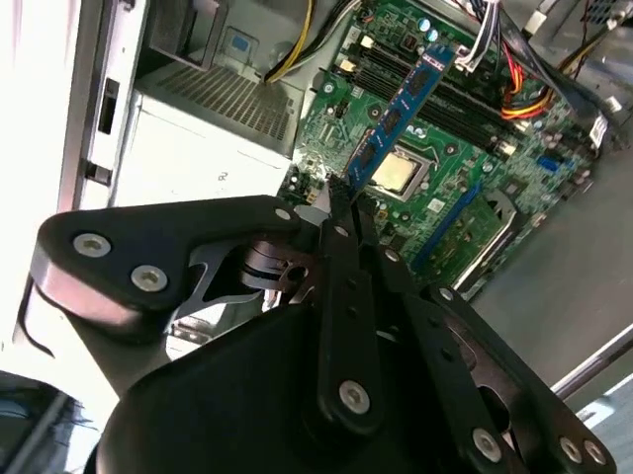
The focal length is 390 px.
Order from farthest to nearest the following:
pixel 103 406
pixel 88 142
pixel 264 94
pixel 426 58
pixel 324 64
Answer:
pixel 324 64 > pixel 264 94 > pixel 88 142 > pixel 426 58 > pixel 103 406

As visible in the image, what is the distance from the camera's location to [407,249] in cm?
39.3

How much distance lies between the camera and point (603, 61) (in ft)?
0.797

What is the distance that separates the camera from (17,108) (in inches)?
13.54

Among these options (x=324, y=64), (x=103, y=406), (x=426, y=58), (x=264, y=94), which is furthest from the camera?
(x=324, y=64)

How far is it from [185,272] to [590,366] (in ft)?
0.950

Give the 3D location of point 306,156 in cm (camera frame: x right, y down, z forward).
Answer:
(-0.8, -6.9, 34.5)

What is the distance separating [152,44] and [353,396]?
6.77 inches

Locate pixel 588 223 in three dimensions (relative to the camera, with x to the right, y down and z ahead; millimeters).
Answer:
(230, -10, 325)

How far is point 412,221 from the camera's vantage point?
0.378 meters

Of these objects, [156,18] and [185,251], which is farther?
[156,18]

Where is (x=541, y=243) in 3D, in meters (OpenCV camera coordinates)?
(0.214, 0.008, 0.367)

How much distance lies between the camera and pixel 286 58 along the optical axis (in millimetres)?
286

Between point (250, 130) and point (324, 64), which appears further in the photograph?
point (324, 64)

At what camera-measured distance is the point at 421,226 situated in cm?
38.0

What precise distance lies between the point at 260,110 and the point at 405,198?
17.1 cm

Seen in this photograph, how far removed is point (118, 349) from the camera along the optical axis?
6.8 centimetres

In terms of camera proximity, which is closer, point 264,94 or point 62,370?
point 62,370

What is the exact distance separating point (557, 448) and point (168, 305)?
0.081m

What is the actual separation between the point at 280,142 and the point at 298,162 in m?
0.139

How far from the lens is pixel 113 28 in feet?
0.522

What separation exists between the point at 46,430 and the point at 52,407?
74 mm

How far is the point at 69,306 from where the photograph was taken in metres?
0.069
